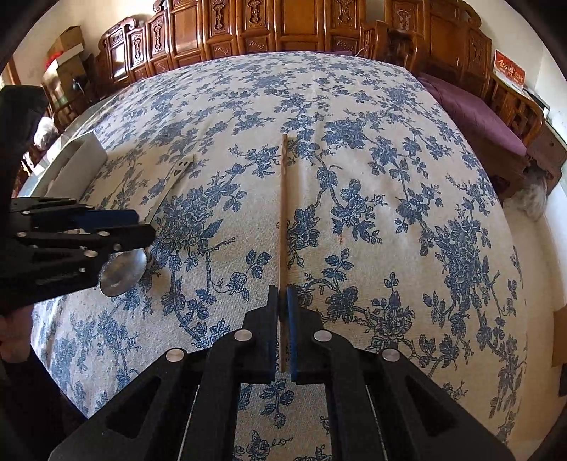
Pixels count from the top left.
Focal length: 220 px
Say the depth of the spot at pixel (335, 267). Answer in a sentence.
The camera depth at the spot at pixel (335, 267) is 13.8 cm.

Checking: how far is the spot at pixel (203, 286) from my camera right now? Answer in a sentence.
By my estimate, the spot at pixel (203, 286) is 13.7 cm from the camera.

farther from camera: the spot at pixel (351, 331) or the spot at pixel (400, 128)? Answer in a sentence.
Seen from the camera, of the spot at pixel (351, 331) and the spot at pixel (400, 128) the further one is the spot at pixel (400, 128).

